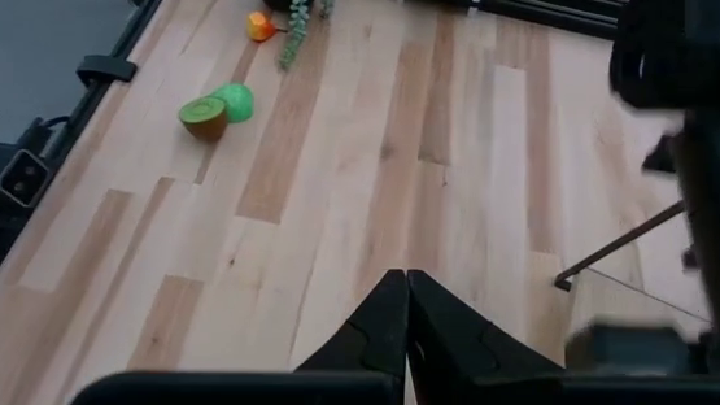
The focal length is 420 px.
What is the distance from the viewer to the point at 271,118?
494mm

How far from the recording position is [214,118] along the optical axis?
44.3cm

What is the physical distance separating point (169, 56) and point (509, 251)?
46.0cm

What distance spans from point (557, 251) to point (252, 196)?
333 mm

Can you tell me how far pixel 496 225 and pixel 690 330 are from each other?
0.200m

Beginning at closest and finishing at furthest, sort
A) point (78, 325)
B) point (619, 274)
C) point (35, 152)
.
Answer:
point (78, 325) < point (35, 152) < point (619, 274)

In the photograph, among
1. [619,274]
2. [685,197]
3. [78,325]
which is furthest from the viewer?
[619,274]

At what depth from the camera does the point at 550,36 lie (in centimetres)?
62.2

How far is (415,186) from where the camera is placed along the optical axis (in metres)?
0.473

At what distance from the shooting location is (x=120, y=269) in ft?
1.286

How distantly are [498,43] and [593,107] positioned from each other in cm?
15.7

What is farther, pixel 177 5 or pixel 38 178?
pixel 177 5

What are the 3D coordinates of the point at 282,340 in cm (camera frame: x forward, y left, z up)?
(37.9, 7.0, -12.5)

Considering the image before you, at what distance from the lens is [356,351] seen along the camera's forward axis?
0.064 metres

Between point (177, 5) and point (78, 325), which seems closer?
point (78, 325)

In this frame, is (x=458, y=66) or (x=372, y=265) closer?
(x=372, y=265)

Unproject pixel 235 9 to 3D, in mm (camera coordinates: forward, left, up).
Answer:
(574, 167, 258)

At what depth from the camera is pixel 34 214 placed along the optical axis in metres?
0.407

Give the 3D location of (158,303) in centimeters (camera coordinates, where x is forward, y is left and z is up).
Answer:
(38.2, 18.2, -9.1)

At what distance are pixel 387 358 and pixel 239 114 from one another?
45.7cm

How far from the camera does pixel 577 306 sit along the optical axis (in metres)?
0.378

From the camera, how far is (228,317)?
38.3cm
